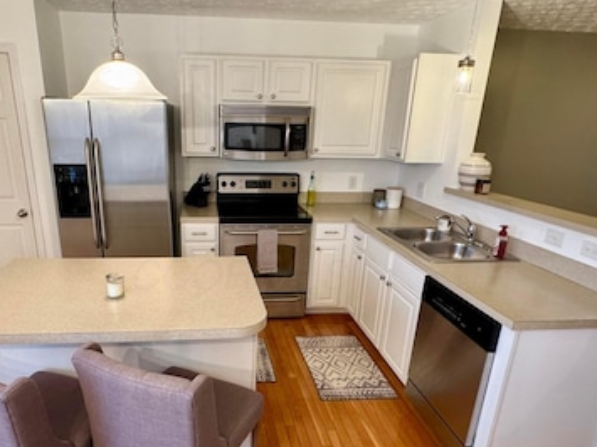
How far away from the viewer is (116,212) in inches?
121

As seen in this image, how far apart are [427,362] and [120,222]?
238 cm

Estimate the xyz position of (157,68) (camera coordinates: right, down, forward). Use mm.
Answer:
(-1266, -1327, 3651)

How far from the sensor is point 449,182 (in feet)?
11.3

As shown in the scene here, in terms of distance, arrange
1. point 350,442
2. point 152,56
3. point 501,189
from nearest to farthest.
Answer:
1. point 350,442
2. point 152,56
3. point 501,189

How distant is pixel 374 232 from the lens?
3.17 meters

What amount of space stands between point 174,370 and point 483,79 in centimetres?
293

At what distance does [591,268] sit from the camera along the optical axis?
7.35 ft

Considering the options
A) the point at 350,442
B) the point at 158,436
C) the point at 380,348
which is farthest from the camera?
the point at 380,348

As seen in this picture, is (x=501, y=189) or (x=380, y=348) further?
(x=501, y=189)

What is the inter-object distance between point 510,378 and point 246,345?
1153mm

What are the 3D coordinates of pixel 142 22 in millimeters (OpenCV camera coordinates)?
(-1363, -1675, 3584)

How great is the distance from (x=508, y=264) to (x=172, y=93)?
2.95 meters

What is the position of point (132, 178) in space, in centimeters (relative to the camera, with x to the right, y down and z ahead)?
(-129, -32, 306)

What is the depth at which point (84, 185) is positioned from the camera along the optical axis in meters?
2.98

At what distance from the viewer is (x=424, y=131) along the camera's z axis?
350cm

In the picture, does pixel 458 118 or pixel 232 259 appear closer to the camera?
pixel 232 259

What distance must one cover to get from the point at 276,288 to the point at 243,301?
186 cm

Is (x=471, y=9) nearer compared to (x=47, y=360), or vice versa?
(x=47, y=360)

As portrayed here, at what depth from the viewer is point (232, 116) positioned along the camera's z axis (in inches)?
137

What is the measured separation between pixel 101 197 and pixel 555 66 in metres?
4.06

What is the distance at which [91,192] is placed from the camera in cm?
298

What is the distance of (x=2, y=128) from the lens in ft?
9.76
